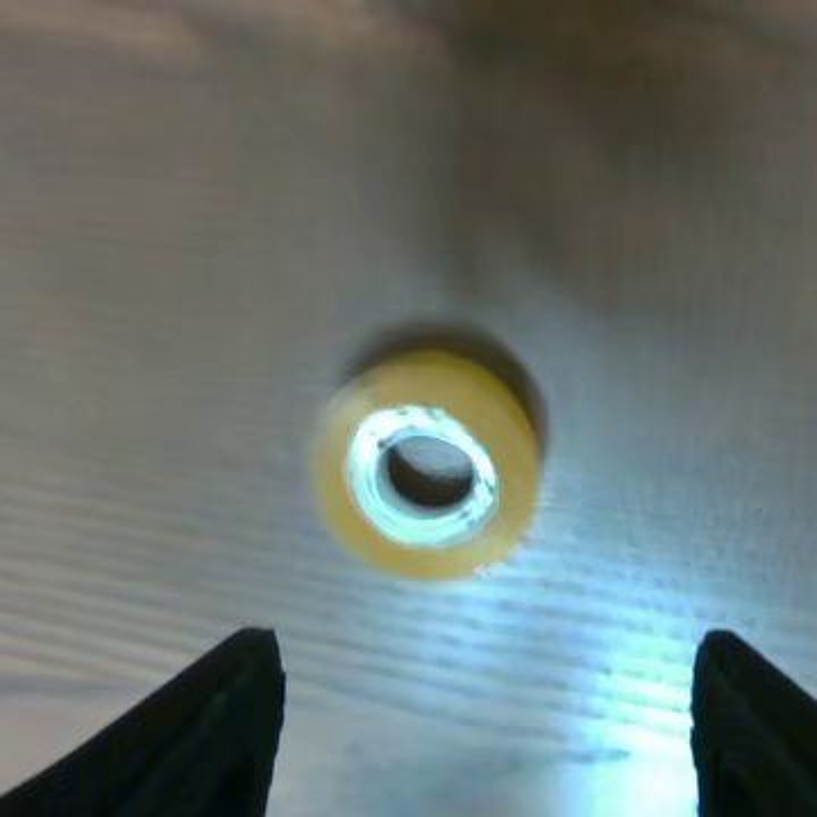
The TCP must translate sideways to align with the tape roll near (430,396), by 1.0 cm to the left.
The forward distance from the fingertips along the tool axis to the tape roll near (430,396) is 8.3 cm.
